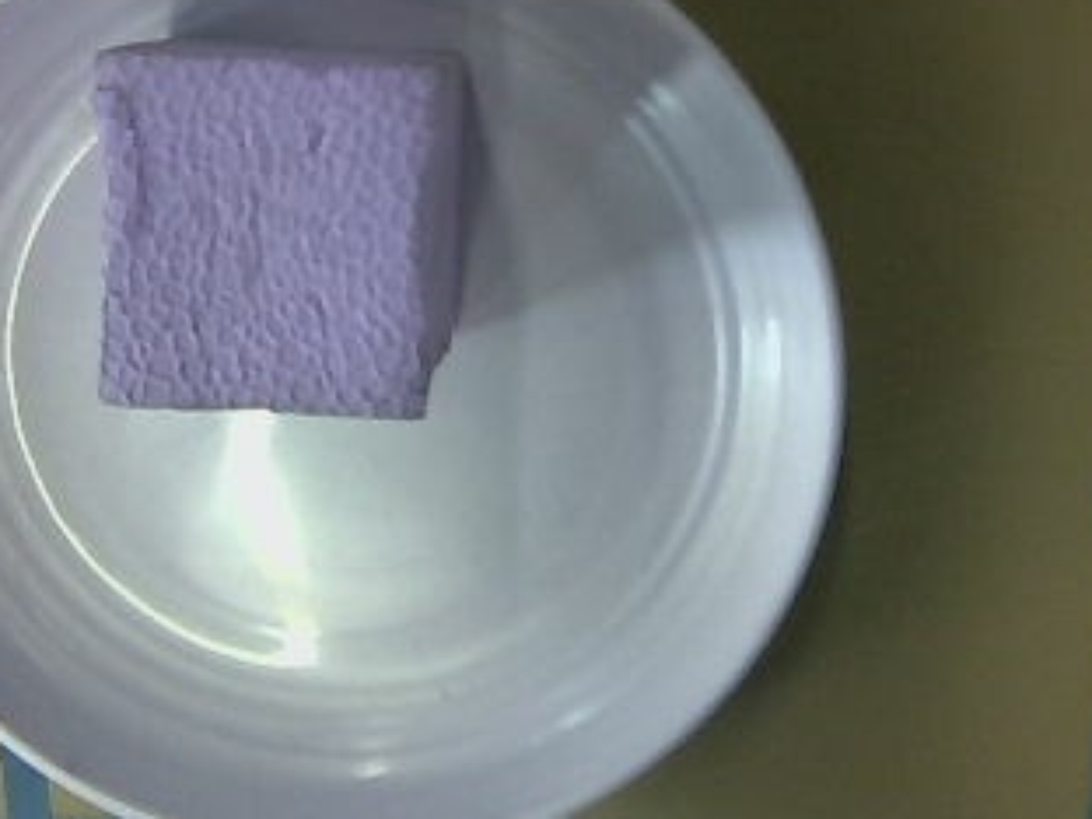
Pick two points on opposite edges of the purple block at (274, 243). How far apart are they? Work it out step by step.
Real span ≈ 5.9 cm
Edge pixels: (269, 408), (281, 52)
Apparent span = sqrt((281 - 269)^2 + (408 - 52)^2) = 356 px
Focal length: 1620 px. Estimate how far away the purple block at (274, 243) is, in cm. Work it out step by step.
Depth = focal length * real span / apparent span = 1620 * 5.9 / 356 = 26.8 cm
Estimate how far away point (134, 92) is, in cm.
26.2
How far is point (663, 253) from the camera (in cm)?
32.3
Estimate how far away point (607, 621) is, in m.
0.339
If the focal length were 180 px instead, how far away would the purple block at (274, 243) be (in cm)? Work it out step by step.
Depth = focal length * real span / apparent span = 180 * 5.9 / 356 = 3.0 cm
